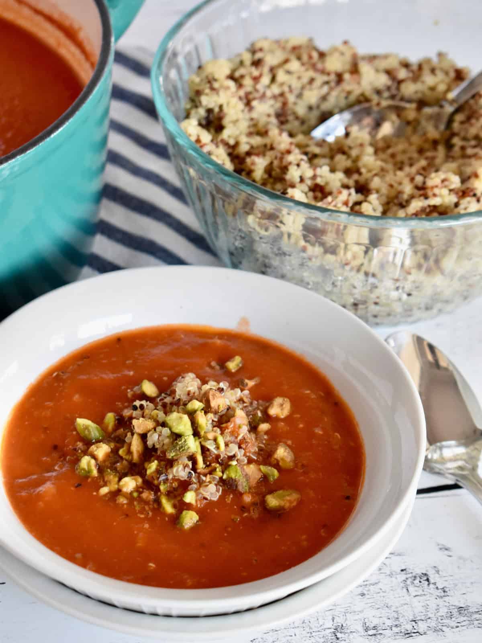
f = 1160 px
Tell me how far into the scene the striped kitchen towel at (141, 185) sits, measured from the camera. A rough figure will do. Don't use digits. Twenty-eight inches.
